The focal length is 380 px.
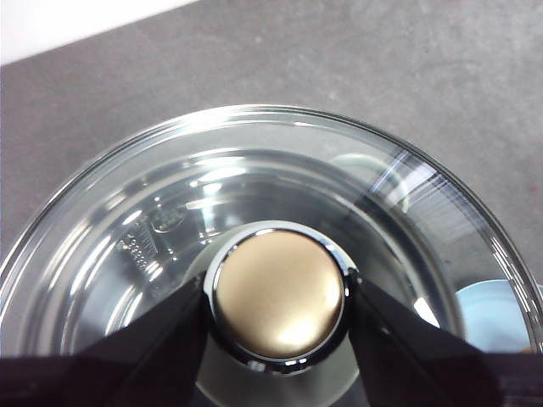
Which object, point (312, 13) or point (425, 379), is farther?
point (312, 13)

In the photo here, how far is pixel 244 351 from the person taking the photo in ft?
0.33

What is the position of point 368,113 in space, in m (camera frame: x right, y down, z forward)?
(0.118, -0.118, 0.500)

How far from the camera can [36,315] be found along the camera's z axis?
152mm

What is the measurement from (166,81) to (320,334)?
18.62 inches

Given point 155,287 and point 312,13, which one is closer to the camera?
point 155,287

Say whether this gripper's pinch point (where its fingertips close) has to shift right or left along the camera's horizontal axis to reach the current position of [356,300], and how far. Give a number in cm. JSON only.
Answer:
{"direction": "right", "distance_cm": 2.2}

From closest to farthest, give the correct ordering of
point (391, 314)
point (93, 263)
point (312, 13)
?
point (391, 314) < point (93, 263) < point (312, 13)

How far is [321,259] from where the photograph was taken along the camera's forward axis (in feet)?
0.37

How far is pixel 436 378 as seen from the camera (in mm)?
69

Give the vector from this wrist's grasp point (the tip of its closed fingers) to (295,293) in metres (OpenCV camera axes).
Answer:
(0.005, -0.002, -0.026)

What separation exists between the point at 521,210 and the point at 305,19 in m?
0.41

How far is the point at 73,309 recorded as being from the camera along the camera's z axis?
0.525 feet

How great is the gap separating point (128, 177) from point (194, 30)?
0.47 meters

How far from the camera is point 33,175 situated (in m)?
0.41

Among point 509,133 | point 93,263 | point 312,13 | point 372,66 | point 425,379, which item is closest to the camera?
point 425,379

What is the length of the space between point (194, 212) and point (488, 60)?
571 mm

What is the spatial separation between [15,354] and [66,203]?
60 millimetres

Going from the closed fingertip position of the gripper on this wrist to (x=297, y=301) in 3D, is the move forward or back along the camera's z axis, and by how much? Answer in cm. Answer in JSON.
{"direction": "back", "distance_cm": 2.7}

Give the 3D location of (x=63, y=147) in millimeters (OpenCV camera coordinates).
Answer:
(-242, -64, 437)

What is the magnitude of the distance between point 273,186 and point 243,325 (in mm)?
92

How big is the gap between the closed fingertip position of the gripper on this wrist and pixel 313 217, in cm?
5.8

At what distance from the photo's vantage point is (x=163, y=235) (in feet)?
0.58

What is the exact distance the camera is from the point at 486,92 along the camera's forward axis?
1.758 feet

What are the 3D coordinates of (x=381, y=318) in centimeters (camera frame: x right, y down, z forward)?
(2.5, 2.8, 9.4)

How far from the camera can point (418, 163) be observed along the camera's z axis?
0.17 meters
